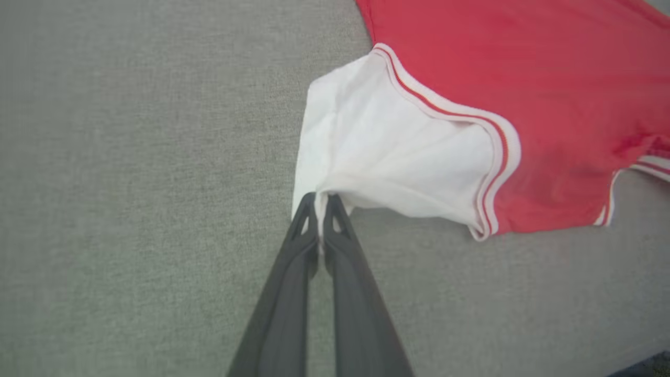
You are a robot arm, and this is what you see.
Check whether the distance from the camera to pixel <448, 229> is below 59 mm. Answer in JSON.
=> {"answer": false}
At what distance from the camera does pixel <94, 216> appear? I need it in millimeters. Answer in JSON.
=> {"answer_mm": 140}
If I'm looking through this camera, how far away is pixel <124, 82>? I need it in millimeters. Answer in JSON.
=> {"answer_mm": 176}
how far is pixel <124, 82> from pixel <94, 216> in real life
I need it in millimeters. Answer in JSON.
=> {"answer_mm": 98}
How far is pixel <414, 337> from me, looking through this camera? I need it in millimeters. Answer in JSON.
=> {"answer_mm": 131}
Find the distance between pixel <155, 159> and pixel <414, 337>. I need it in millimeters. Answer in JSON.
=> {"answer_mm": 179}
